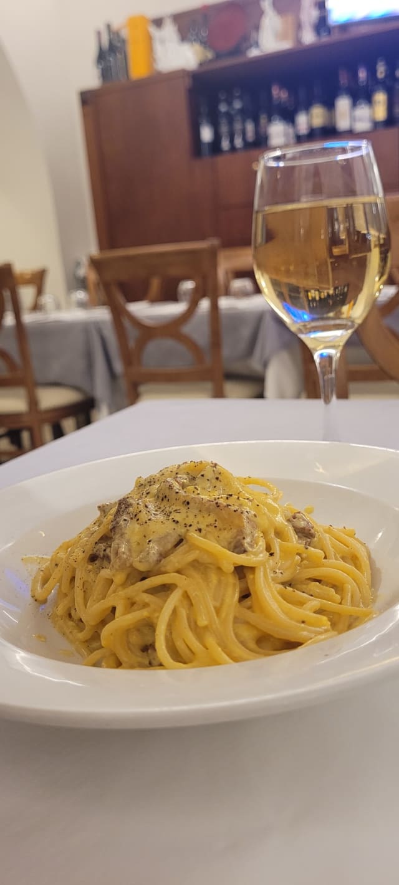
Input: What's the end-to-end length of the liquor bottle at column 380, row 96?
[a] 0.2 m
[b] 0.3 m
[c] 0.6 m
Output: b
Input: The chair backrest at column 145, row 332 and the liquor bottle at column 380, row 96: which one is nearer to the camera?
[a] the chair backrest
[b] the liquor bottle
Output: a
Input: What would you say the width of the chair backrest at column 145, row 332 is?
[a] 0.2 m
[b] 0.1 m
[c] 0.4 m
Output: c
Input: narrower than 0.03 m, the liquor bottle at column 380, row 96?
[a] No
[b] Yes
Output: a
